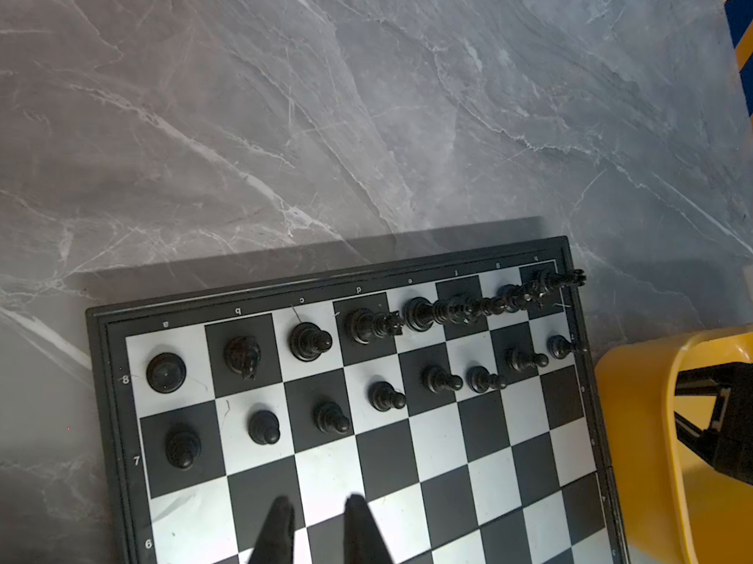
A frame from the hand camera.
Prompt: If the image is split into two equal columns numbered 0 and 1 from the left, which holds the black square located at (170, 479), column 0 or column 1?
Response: Column 0.

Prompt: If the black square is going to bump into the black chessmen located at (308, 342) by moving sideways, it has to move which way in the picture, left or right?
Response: Right.

